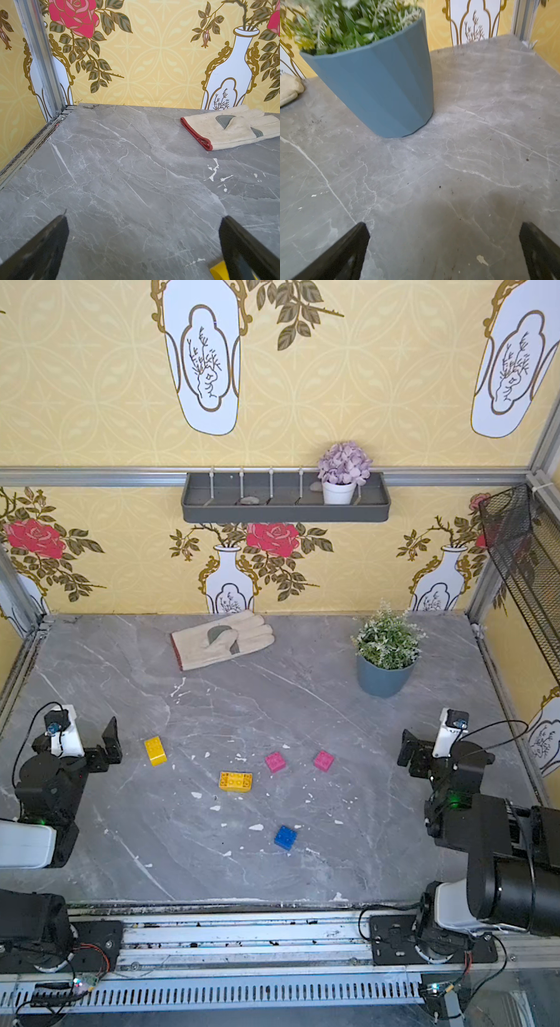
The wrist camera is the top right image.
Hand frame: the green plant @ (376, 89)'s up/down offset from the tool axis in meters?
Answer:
up 0.059
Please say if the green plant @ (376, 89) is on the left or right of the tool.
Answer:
left
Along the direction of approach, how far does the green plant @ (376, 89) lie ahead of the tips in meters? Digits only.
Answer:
0.106
